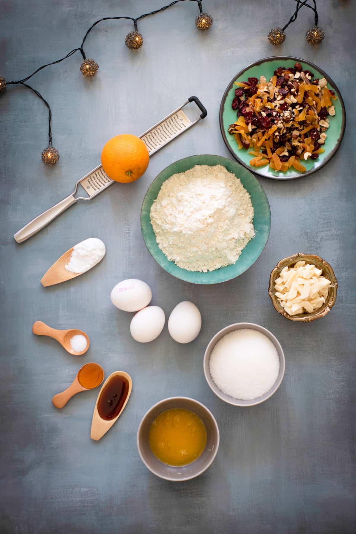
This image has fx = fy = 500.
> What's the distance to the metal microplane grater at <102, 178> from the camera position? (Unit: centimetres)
73.6 centimetres
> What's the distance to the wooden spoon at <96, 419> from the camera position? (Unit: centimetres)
71.7 centimetres
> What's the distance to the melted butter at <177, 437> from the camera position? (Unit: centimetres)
68.4 centimetres
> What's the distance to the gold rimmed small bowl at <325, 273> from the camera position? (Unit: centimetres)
67.7 centimetres
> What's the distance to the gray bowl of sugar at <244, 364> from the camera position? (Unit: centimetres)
66.0 centimetres
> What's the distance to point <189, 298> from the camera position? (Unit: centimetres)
72.9 centimetres
